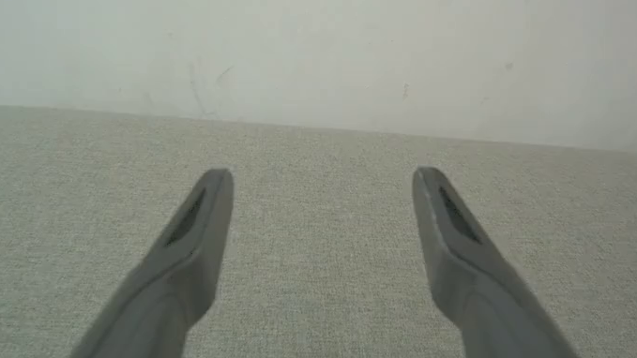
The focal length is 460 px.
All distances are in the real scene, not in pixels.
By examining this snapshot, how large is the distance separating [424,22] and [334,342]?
40.5 cm

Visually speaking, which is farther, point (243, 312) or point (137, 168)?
point (137, 168)

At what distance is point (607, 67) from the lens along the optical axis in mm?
557

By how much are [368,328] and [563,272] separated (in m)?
0.130

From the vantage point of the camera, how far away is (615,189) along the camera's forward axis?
364 mm

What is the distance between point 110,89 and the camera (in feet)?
1.871

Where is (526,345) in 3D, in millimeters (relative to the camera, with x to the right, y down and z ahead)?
(28, 22, 63)

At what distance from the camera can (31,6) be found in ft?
1.643

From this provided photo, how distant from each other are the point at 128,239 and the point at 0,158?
0.509 ft

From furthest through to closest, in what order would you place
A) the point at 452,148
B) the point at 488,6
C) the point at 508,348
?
the point at 488,6, the point at 452,148, the point at 508,348

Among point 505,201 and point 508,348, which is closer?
point 508,348

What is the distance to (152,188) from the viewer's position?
0.325m

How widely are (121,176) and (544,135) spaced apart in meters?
0.535

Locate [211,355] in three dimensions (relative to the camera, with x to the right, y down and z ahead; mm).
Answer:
(-48, 79, 221)

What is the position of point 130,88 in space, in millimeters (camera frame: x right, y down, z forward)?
(-233, -112, 569)

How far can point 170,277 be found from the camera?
0.255ft

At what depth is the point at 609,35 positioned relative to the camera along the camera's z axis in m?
0.530

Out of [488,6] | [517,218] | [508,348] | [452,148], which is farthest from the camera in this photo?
[488,6]

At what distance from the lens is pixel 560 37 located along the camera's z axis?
1.745 ft

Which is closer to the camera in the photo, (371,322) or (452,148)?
(371,322)

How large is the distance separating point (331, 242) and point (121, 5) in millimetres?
392

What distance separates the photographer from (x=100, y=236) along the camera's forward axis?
281mm

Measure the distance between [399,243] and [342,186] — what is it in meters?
0.069
